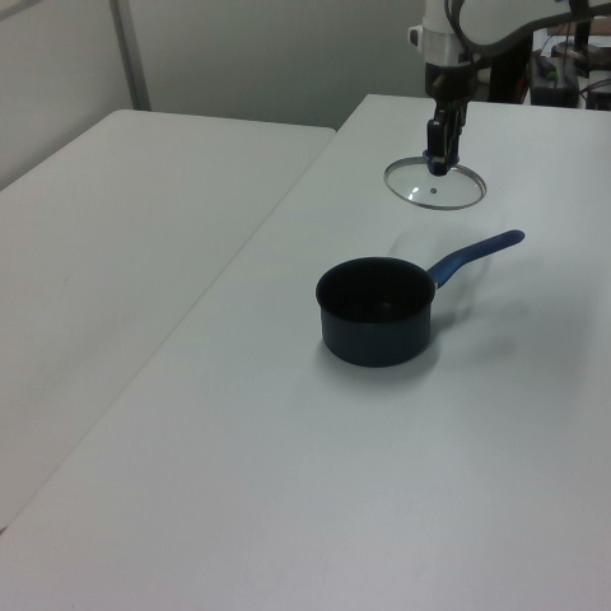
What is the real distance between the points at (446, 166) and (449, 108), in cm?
9.5
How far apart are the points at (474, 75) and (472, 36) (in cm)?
17.2
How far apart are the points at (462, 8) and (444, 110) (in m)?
0.21
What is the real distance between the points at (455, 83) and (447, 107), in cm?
3.8
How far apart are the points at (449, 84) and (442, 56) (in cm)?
4.5
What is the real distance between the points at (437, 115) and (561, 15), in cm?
26.8
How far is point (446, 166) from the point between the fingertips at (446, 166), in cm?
4.0
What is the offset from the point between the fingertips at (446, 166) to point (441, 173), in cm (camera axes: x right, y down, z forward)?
-1.4, 1.8, -3.4
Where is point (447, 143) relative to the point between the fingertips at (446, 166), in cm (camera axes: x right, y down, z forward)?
-0.8, -2.4, -6.4
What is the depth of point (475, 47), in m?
1.00
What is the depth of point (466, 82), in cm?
113.7
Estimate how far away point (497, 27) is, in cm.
95.9
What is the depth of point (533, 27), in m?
0.95
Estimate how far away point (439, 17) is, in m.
1.08
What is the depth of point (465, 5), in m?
0.96
